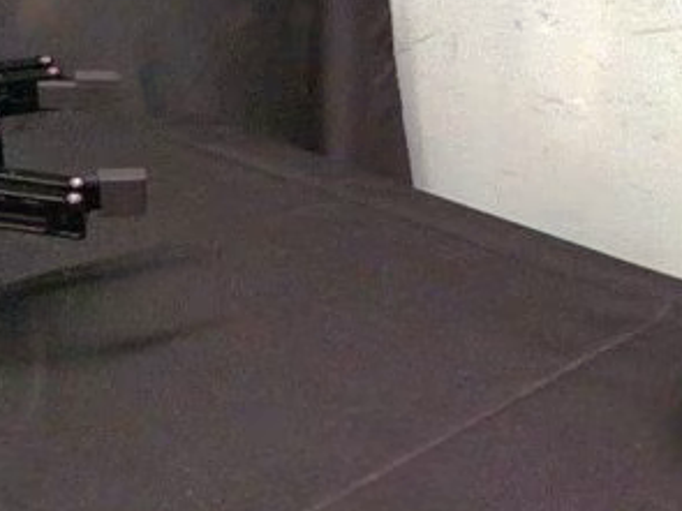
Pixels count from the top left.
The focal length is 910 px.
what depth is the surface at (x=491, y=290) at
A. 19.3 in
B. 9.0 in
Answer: A
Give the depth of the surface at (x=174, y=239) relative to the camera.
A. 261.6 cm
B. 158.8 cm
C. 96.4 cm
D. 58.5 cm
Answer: D
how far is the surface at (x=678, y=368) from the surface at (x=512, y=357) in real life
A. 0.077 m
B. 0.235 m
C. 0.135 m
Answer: A
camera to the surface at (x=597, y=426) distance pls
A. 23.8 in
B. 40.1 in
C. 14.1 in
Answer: C
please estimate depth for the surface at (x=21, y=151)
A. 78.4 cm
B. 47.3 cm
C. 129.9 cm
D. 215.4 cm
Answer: A
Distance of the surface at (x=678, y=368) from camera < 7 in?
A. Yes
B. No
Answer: B
